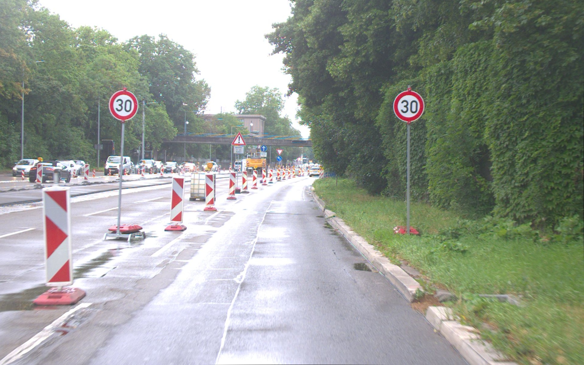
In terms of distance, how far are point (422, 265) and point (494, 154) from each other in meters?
11.3

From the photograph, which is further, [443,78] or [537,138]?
[443,78]

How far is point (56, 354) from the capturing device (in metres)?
8.36

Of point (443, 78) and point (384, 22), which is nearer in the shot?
point (443, 78)

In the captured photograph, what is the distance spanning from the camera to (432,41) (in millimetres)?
34388

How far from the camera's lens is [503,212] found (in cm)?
2255

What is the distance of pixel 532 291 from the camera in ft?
38.5

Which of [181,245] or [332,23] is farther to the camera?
[332,23]

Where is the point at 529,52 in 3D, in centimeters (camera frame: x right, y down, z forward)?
(437, -229, 1904)

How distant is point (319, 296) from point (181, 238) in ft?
30.8

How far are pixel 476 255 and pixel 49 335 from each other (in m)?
8.58

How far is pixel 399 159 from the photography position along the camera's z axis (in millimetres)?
36761

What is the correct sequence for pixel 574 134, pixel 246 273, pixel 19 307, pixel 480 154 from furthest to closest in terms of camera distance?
pixel 480 154, pixel 574 134, pixel 246 273, pixel 19 307

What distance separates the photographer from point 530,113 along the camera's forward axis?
67.5 ft

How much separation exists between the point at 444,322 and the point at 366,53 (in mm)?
29589

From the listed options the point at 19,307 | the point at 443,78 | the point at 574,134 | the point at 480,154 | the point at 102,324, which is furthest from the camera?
the point at 443,78

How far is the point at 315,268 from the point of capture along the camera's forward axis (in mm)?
15874

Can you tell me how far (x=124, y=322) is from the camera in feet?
32.8

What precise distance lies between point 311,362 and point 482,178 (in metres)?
16.5

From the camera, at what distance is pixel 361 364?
8.17 metres

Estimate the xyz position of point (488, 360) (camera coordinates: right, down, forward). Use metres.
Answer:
(1.48, 1.35, 7.79)

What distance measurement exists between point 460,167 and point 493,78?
245 cm

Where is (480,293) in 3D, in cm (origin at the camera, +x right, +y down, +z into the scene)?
(217, 131, 1189)
